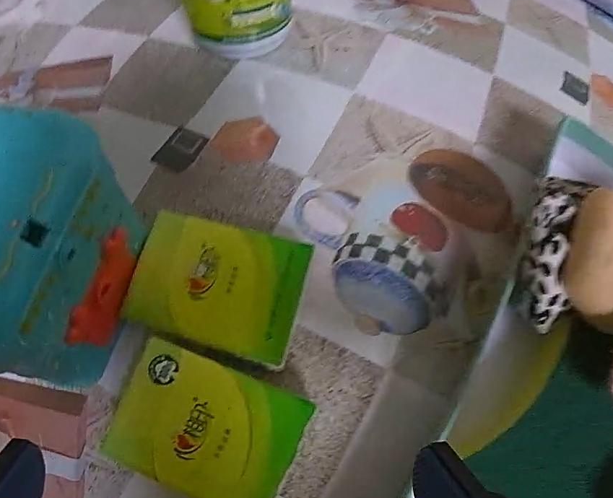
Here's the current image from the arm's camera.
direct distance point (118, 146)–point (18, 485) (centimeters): 17
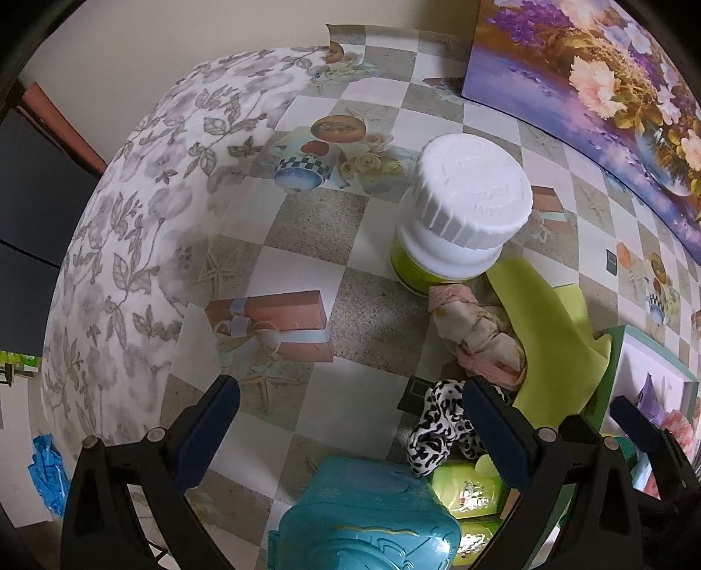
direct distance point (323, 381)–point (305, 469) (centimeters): 7
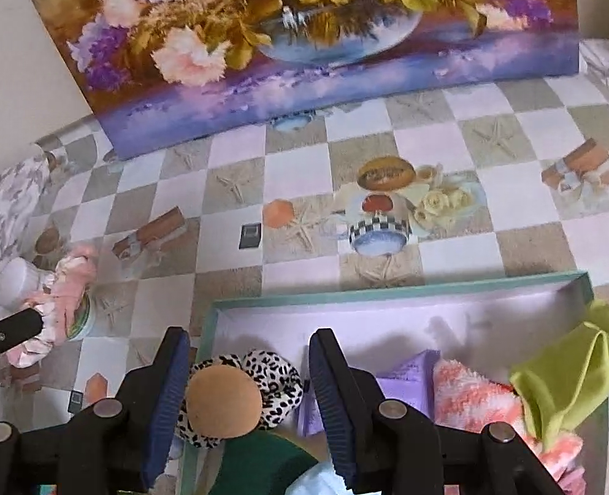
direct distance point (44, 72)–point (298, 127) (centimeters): 41
